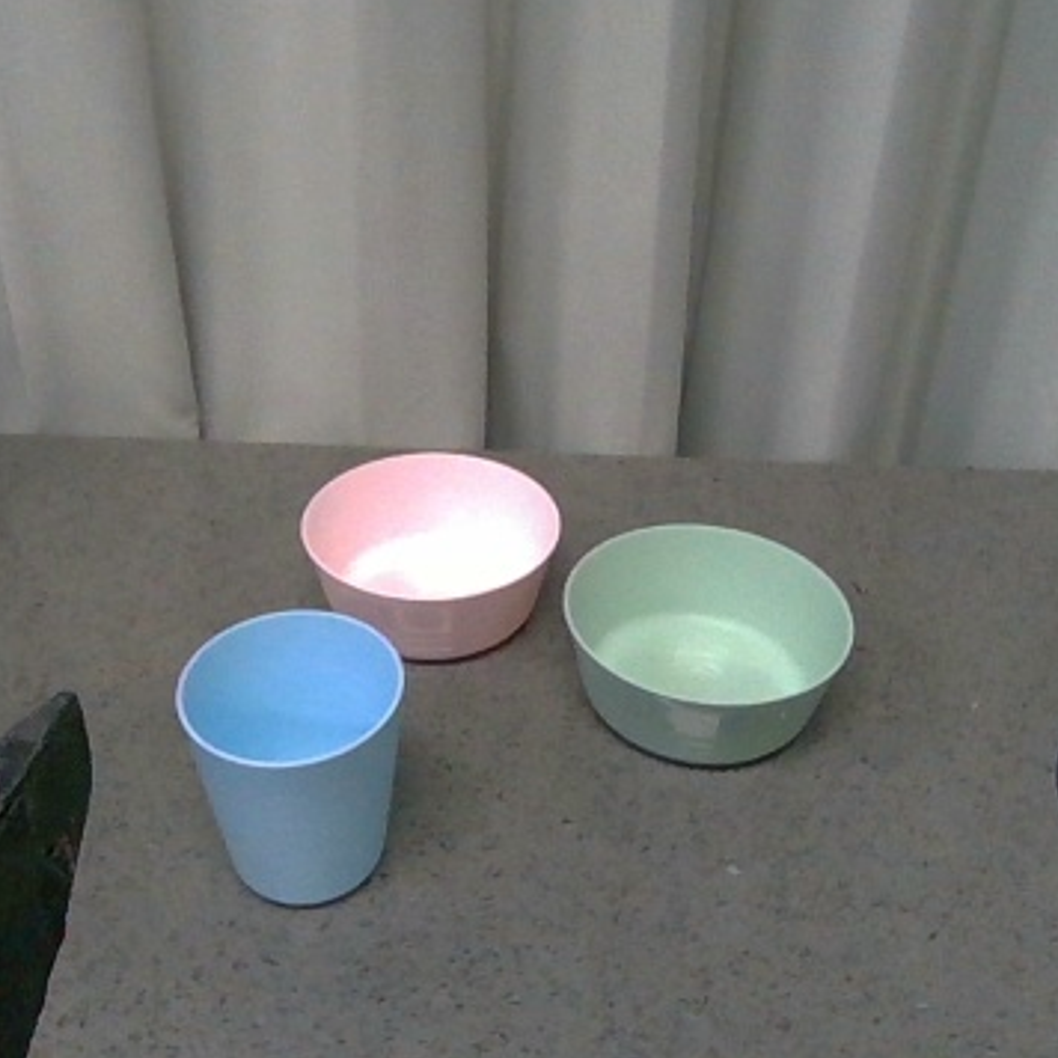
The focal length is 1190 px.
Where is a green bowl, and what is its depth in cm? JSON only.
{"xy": [711, 637], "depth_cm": 54.6}
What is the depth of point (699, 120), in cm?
60.8
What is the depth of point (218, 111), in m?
0.63
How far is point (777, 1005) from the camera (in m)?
0.39
